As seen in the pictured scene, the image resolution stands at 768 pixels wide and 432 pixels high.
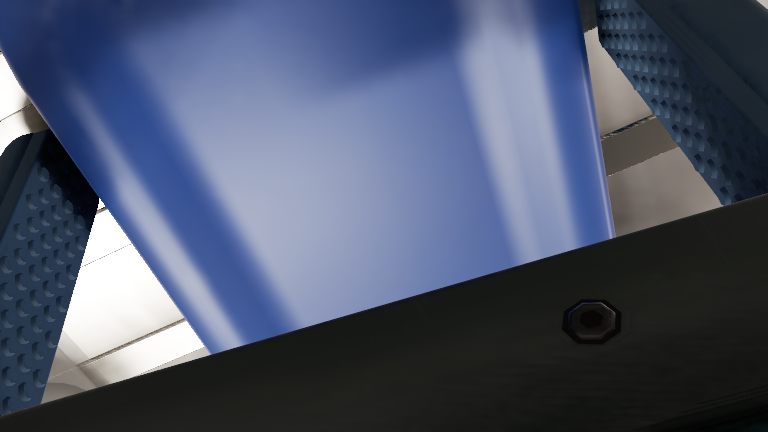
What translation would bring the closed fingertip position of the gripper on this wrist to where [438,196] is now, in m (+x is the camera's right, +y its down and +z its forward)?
(0.023, 0.023, 0.006)

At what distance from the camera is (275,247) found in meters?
0.159

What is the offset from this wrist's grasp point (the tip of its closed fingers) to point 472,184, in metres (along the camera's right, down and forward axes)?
(0.030, 0.020, 0.005)

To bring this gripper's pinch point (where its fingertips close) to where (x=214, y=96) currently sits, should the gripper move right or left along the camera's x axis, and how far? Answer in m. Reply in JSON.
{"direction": "left", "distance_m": 0.020}

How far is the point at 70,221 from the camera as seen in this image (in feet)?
0.472

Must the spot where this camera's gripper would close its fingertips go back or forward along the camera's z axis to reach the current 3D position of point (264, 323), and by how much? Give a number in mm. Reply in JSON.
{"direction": "forward", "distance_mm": 22}

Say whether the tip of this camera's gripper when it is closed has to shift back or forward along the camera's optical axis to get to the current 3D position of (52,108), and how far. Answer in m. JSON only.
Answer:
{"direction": "back", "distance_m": 0.019}

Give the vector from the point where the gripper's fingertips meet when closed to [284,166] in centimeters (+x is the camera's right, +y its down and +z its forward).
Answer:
(-0.8, 1.7, -0.3)

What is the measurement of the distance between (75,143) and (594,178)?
0.101 meters

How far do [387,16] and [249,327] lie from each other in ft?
0.257

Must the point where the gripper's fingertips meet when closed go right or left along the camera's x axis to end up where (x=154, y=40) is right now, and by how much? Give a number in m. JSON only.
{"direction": "left", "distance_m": 0.028}

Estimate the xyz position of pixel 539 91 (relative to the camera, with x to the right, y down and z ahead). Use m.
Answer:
(0.029, -0.023, 0.138)

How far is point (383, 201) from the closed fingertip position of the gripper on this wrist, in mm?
27

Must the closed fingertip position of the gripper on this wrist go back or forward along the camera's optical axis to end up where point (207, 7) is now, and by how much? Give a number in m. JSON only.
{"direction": "back", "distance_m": 0.024}

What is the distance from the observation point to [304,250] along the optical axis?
6.33 inches

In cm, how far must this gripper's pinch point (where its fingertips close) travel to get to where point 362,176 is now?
2.0

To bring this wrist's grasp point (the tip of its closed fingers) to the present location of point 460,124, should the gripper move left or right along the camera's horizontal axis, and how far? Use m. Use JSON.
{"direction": "right", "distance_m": 0.027}

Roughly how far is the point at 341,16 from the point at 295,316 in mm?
74

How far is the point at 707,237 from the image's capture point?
0.063 m

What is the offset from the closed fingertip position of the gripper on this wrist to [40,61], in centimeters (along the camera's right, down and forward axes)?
(-4.7, 0.1, -2.5)
